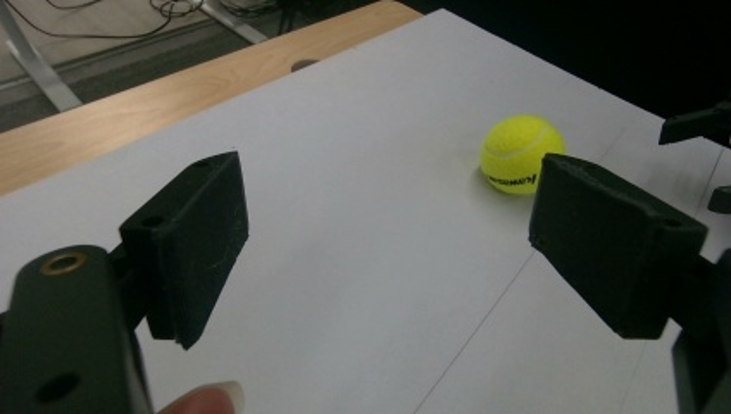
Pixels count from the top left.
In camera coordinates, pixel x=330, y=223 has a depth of 0.285 m.
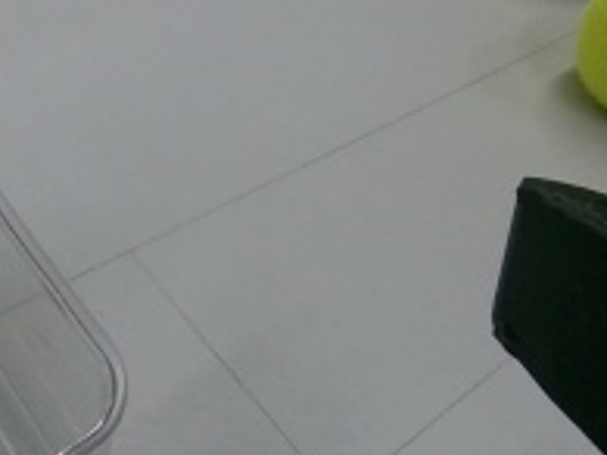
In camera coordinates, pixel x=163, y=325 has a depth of 0.183 m.
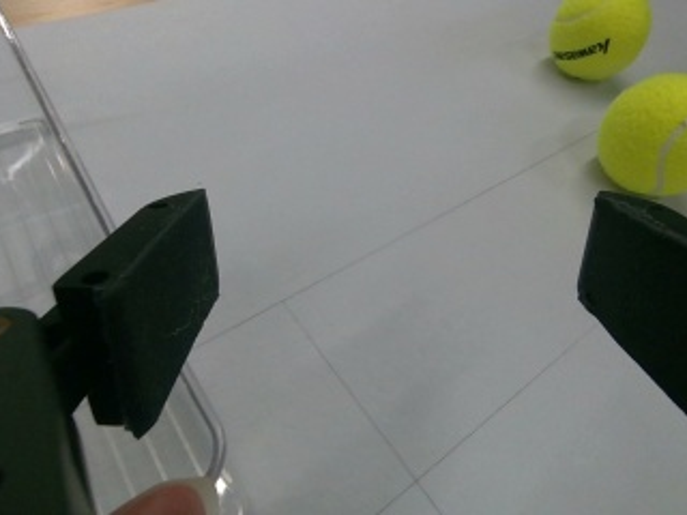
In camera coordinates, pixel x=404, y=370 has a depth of 0.191 m.
